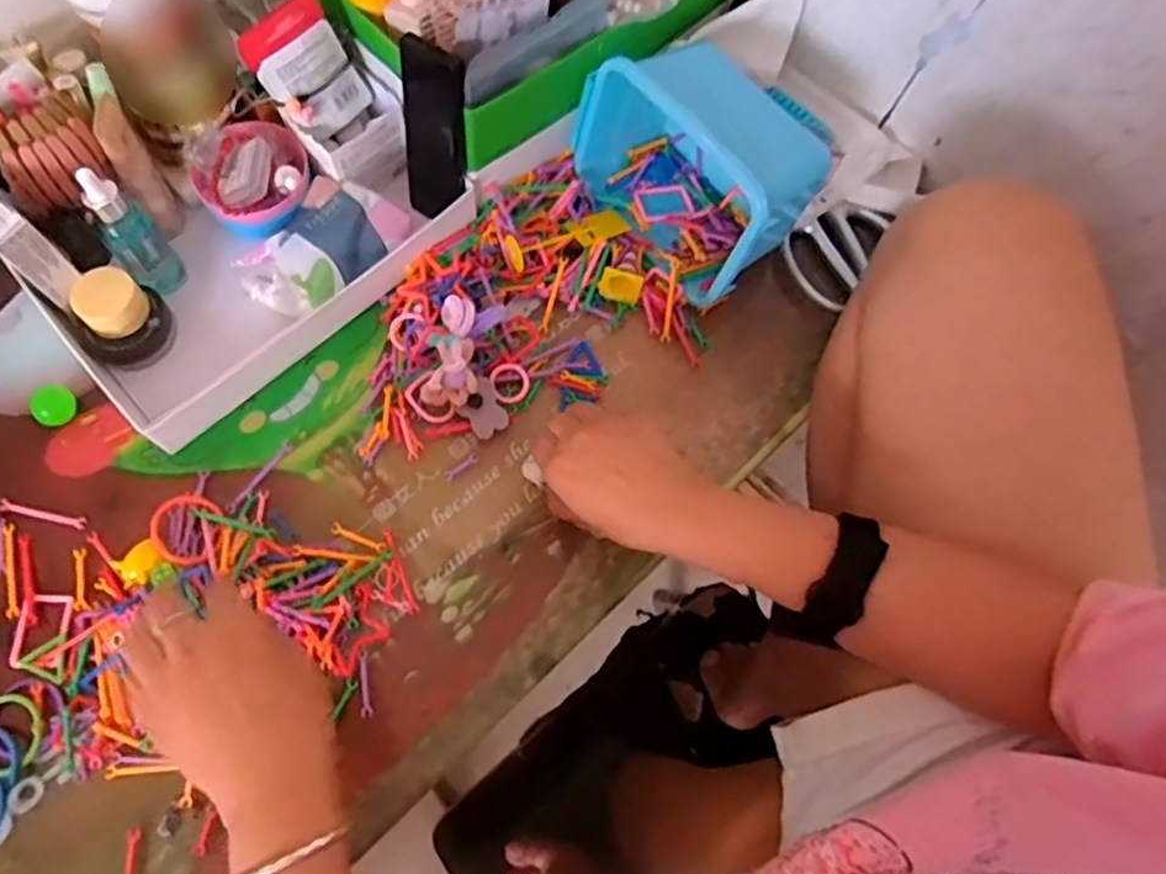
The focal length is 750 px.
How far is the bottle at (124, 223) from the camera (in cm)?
54.5
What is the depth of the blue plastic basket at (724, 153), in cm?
57.2
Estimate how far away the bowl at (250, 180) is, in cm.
58.2
